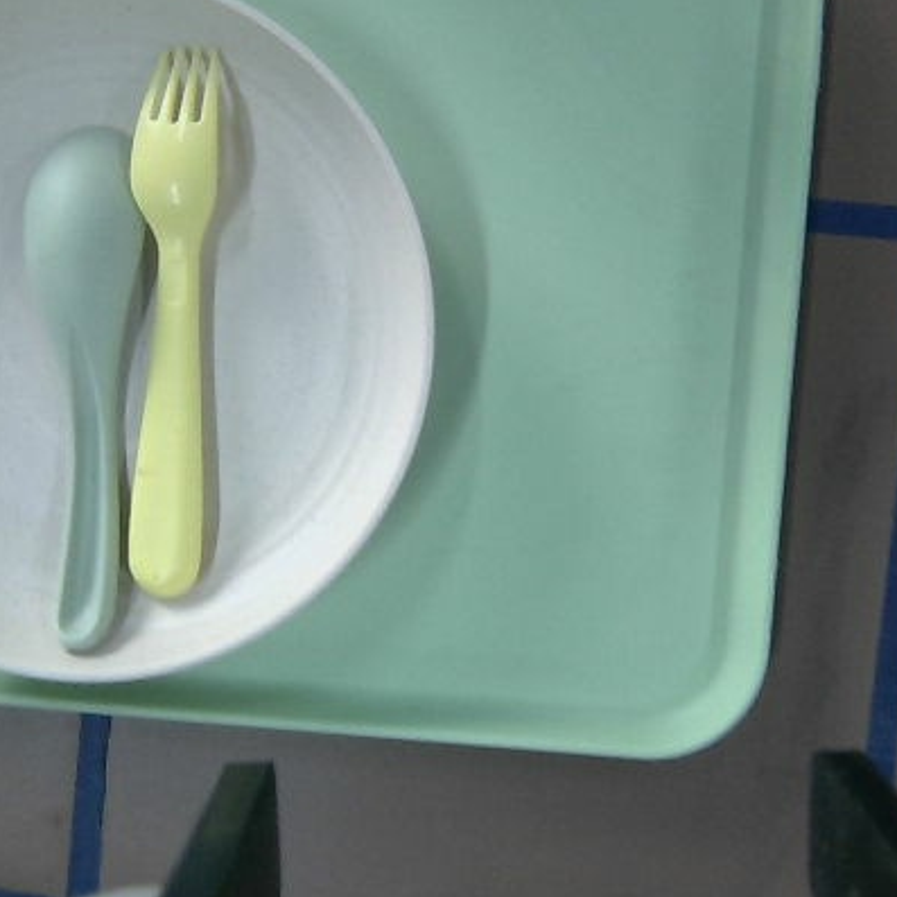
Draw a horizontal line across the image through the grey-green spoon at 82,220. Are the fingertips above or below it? below
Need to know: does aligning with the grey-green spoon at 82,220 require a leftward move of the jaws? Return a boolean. true
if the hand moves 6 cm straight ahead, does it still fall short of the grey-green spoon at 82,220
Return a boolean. true
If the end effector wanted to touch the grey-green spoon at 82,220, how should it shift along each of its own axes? 11.9 cm to the left / 9.8 cm up / 14.3 cm forward
